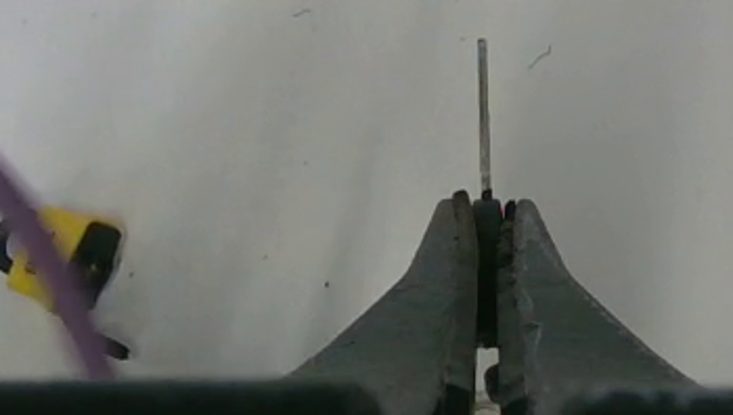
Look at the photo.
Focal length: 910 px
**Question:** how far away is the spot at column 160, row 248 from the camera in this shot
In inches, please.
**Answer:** Depth: 19.0 in.

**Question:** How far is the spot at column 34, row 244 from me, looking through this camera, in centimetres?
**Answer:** It's roughly 46.2 cm from the lens.

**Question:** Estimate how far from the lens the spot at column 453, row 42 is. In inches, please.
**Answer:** 18.7 in or so.

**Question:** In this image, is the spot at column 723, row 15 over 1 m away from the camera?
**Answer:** No.

